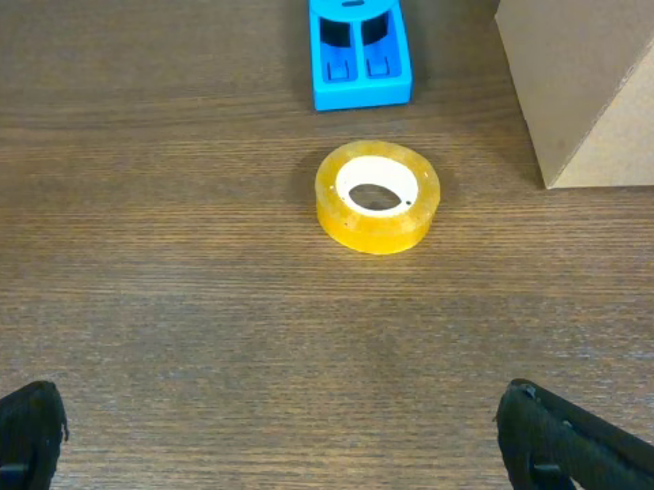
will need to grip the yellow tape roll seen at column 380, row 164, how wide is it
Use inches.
2.2 in
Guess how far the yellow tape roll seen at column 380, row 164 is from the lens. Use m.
0.212 m
